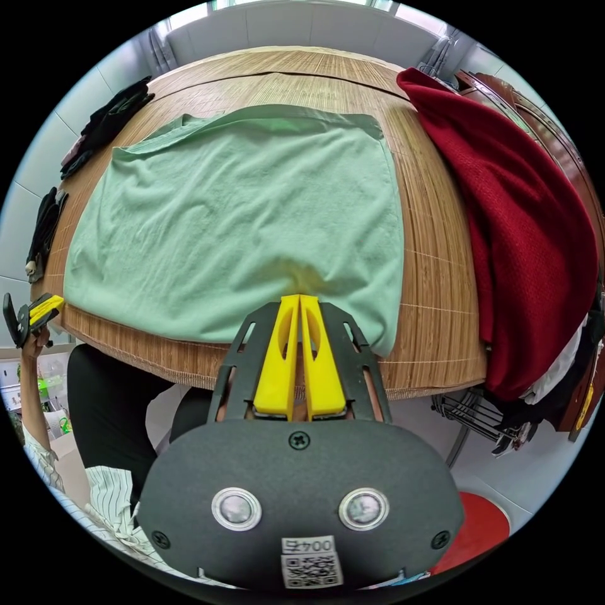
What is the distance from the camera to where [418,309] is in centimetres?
23.0

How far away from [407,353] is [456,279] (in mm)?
170

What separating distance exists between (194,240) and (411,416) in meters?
1.389

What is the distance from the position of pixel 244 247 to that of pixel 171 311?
13.2 centimetres

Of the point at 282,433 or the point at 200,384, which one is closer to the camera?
the point at 282,433

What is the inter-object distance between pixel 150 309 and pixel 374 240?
0.326m

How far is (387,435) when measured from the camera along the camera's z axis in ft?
0.144

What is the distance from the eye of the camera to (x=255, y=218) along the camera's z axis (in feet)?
0.701

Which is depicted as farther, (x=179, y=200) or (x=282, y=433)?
(x=179, y=200)

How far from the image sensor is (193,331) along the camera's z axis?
194 millimetres

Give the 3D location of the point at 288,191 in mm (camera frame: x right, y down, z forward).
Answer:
(-20, -167, 218)

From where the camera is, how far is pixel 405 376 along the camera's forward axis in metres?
0.220

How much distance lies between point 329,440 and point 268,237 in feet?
0.722

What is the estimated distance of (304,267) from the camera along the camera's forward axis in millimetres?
208

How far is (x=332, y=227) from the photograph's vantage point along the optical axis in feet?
0.702

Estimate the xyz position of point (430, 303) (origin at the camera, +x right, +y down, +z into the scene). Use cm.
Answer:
(20.2, -0.7, 23.2)

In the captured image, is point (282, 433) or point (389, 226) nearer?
point (282, 433)

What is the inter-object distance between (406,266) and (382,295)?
0.081m

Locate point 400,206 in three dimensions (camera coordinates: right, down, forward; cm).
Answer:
(14.5, -15.0, 20.9)

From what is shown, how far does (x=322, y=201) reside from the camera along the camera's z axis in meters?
0.218

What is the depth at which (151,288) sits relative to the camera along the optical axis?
19.9 centimetres
